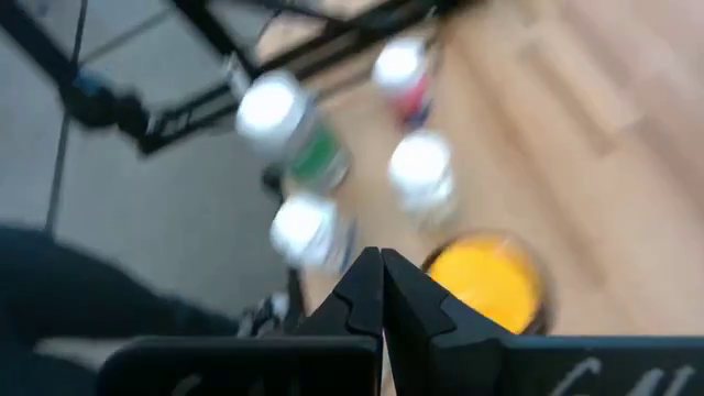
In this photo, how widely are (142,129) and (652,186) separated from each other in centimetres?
77.1

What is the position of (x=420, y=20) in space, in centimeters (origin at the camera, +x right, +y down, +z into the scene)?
(12.0, -30.3, 59.4)

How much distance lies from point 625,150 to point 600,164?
33mm

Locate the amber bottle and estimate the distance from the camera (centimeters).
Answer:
[483, 279], 15.9 centimeters

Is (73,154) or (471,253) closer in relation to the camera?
(471,253)

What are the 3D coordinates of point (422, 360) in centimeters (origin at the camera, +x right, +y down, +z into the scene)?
(1.3, 2.9, 6.4)

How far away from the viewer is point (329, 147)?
0.317 m

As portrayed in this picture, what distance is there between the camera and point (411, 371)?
0.072m

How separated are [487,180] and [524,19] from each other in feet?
0.890

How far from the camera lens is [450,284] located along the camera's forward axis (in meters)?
0.163

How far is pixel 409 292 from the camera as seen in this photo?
0.075 meters

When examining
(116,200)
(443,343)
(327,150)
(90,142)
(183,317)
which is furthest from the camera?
(90,142)

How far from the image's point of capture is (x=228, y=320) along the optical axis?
123.9 cm

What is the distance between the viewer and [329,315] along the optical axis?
0.212 feet

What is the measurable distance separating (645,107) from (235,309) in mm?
1334

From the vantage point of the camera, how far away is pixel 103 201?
1.841 m

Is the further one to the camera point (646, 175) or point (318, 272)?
point (646, 175)

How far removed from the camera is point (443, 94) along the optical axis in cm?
53.0
